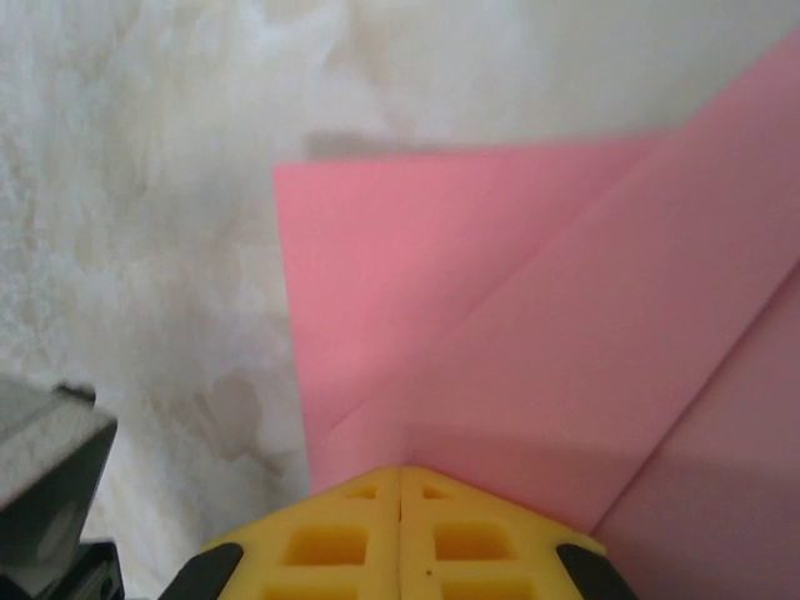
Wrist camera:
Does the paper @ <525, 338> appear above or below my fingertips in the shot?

above

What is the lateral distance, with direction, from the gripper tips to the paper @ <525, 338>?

right 1.8 cm

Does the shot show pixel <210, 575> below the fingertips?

yes

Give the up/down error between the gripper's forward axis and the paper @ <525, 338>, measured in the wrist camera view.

up 3.6 cm

